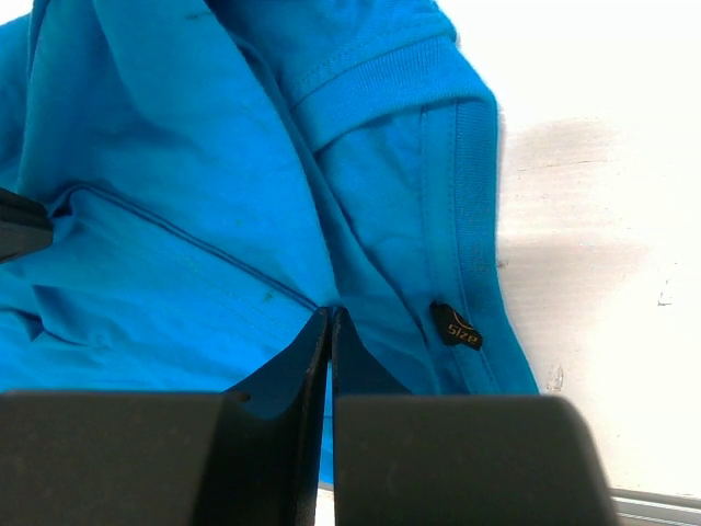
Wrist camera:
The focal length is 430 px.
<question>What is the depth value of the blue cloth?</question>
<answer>144 mm</answer>
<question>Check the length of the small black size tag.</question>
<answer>21 mm</answer>
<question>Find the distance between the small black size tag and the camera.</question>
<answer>152 mm</answer>
